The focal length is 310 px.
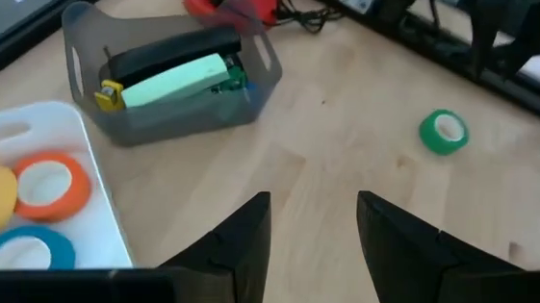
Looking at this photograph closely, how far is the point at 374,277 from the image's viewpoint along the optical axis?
3.52 inches

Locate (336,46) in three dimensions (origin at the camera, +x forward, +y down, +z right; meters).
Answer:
(0.483, -0.165, 0.104)

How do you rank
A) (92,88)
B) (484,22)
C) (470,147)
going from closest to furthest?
1. (484,22)
2. (92,88)
3. (470,147)

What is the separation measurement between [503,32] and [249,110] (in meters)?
0.271

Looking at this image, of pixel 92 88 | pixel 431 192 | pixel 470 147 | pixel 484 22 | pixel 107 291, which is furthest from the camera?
pixel 470 147

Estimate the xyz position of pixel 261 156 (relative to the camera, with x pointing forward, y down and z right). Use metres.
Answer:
(0.372, 0.006, -0.010)

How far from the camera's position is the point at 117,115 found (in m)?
0.302

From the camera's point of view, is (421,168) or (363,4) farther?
(363,4)

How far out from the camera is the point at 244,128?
1.262 feet

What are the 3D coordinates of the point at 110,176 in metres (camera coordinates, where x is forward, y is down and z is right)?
(0.329, 0.026, -0.165)

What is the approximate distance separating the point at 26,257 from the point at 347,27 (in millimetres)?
504

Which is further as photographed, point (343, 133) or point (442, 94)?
point (442, 94)

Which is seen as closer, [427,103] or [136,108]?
[136,108]

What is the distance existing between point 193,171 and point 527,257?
42.2cm

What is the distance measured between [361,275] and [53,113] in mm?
331

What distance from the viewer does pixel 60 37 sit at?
39.2 centimetres

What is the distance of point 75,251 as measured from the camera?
11.42 inches

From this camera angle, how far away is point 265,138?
38.3 centimetres

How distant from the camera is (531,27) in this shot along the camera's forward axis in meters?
0.272

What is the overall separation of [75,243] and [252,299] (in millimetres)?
281

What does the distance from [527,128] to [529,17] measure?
292 millimetres

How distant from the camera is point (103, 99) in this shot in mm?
324

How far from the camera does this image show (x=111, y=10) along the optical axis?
42.8 centimetres
